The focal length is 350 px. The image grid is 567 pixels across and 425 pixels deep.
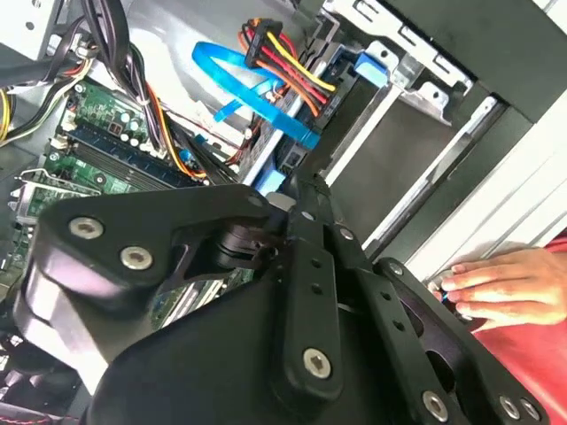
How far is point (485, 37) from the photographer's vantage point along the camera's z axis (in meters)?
0.157

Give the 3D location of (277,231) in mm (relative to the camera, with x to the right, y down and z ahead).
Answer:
(-2, 7, 121)

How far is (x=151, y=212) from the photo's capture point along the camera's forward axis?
0.087 metres

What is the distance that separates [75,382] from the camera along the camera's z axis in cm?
32.1

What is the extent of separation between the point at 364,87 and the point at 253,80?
0.168 metres

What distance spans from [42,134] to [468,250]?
0.483 meters

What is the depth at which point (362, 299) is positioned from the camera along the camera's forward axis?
0.095m

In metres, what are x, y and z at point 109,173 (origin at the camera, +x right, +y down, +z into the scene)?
(-0.164, -0.035, 0.332)

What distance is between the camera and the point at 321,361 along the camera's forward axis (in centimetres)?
6.6

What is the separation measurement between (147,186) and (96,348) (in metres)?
0.297

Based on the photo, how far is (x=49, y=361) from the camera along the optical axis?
1.036 ft

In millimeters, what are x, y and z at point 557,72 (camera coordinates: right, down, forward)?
(132, -66, 166)

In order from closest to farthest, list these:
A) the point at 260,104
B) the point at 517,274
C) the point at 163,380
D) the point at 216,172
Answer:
1. the point at 163,380
2. the point at 260,104
3. the point at 216,172
4. the point at 517,274

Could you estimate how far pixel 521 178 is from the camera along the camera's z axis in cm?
39.1

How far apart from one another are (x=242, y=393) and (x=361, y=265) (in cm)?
6.4

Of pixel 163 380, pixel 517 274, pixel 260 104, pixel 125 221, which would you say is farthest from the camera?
pixel 517 274

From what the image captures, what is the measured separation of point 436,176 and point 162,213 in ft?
0.514

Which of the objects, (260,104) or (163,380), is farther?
(260,104)

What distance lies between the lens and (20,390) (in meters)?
0.295

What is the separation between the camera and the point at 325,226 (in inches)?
5.32

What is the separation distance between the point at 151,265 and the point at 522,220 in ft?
1.534

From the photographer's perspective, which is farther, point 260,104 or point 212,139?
point 212,139

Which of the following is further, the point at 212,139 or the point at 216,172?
the point at 212,139
